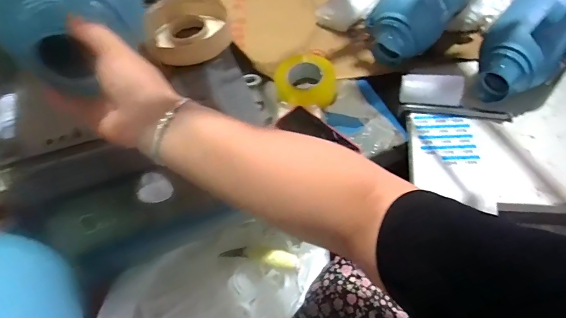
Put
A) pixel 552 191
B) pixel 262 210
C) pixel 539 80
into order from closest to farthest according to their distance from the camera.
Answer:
pixel 262 210 → pixel 552 191 → pixel 539 80

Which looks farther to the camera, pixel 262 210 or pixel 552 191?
pixel 552 191

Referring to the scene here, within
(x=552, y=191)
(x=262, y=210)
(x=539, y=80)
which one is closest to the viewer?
(x=262, y=210)

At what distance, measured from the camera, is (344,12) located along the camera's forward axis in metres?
0.926

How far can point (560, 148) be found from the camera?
60.6 cm

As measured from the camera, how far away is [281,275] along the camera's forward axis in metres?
0.732

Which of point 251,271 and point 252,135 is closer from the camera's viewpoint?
point 252,135

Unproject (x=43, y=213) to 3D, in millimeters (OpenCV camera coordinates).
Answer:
(-327, 78, 566)

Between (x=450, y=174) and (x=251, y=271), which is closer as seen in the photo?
(x=450, y=174)

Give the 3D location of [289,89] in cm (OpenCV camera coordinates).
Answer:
(1.9, -14.2, 77.5)

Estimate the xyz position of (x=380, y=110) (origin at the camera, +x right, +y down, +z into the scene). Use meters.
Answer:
(0.210, -0.103, 0.768)

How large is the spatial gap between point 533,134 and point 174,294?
2.451 ft

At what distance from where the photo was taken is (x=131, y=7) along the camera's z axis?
0.432 m

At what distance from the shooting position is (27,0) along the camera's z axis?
40.7 centimetres

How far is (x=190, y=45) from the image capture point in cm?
70.6

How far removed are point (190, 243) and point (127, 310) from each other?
152 mm

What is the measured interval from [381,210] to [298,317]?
31.6 centimetres

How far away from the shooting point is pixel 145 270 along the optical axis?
27.28 inches

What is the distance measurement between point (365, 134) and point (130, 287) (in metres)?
0.507

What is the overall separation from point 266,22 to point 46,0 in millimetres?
659

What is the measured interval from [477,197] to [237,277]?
49.1cm

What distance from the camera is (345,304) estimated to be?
48.7cm

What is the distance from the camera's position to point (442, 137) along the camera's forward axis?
0.679m
